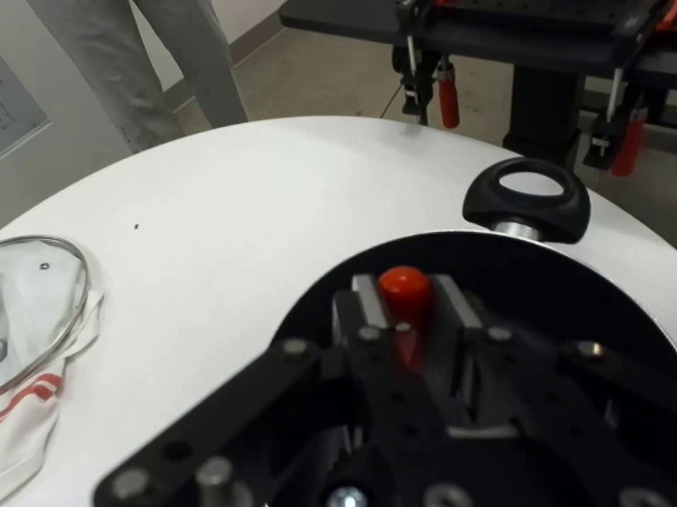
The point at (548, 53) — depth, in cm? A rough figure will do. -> 49 centimetres
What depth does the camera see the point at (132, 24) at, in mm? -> 1065 millimetres
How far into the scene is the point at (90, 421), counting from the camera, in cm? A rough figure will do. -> 47 centimetres
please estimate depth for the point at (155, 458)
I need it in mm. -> 86 millimetres
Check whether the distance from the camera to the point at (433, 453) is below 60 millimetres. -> no
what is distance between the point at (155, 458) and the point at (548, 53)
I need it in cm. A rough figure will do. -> 51 centimetres
